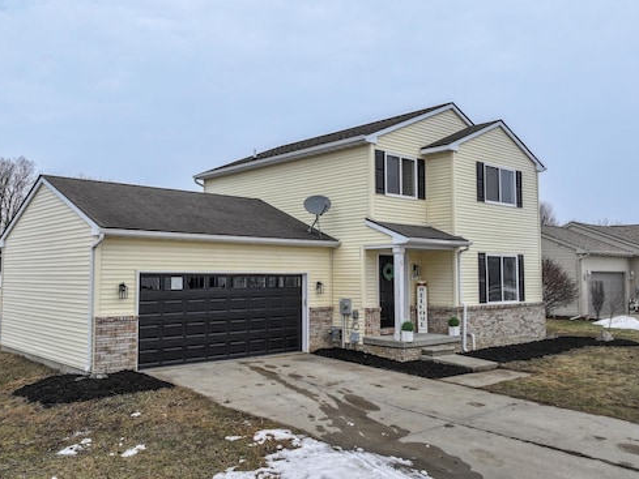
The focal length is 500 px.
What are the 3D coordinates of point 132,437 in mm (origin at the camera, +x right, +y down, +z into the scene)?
(-2430, 2581, 6477)

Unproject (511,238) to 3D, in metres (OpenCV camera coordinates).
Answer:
(5.90, -0.04, 15.58)

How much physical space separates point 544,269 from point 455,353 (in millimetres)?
12135

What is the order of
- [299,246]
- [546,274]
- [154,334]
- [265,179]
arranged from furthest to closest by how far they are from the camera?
[546,274], [265,179], [299,246], [154,334]

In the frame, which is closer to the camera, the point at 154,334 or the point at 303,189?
the point at 154,334

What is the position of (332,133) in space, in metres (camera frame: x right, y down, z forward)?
(0.42, -3.46, 16.38)

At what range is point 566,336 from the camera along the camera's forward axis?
17464 millimetres

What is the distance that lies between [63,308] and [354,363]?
658cm

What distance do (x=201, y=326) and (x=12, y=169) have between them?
46.2 meters

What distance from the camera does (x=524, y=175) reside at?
1636 cm

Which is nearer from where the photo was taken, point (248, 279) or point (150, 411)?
point (150, 411)

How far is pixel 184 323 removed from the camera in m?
11.0

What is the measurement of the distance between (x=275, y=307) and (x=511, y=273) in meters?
7.63

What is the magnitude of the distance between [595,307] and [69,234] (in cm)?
2182

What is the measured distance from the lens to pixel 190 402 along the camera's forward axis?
314 inches

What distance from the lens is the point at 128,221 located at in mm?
10385

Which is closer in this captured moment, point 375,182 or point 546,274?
point 375,182

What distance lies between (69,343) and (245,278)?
4020mm

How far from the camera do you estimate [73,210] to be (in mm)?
10401

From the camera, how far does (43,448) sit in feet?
20.4

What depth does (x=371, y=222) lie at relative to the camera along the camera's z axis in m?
12.8

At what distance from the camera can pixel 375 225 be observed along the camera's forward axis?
41.7 feet

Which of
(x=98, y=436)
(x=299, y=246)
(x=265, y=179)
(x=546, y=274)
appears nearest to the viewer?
(x=98, y=436)
